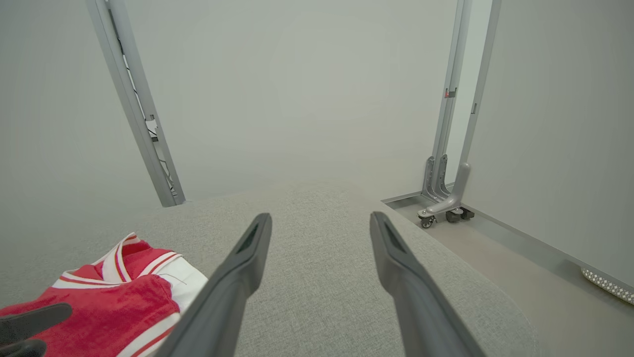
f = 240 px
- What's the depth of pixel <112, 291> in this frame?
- Around 20.5 cm
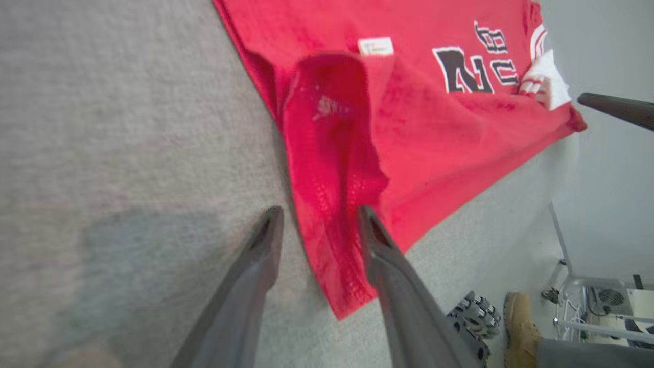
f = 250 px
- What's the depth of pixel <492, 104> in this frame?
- Around 21.2 cm
